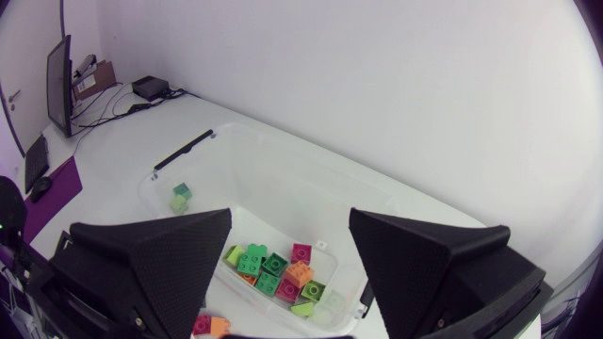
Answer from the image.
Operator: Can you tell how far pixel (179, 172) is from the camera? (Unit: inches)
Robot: 10.6
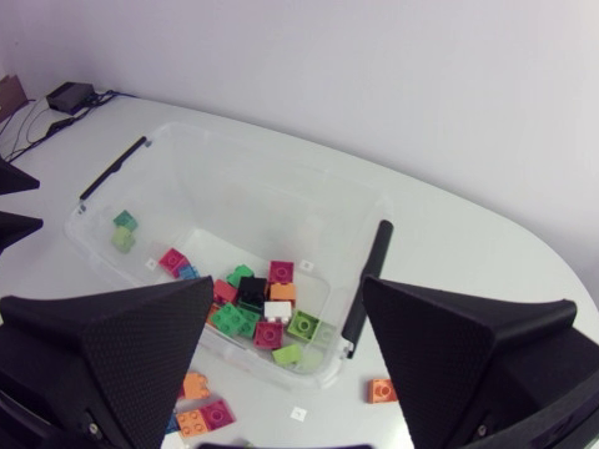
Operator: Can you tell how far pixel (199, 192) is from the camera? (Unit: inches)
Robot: 14.3
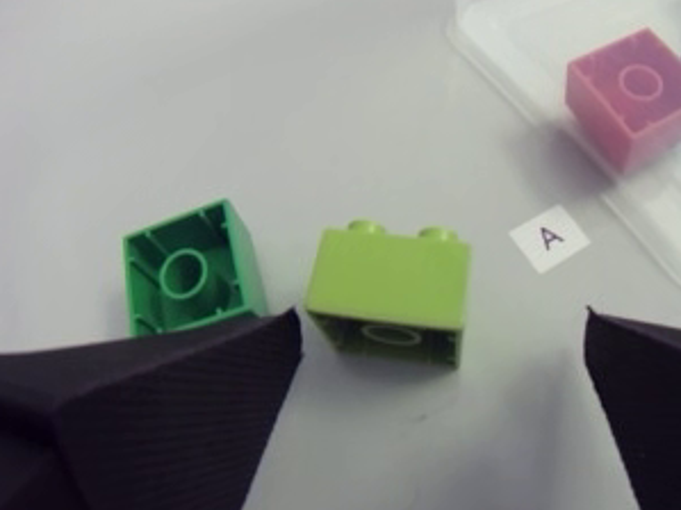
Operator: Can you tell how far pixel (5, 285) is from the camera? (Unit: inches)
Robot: 6.3
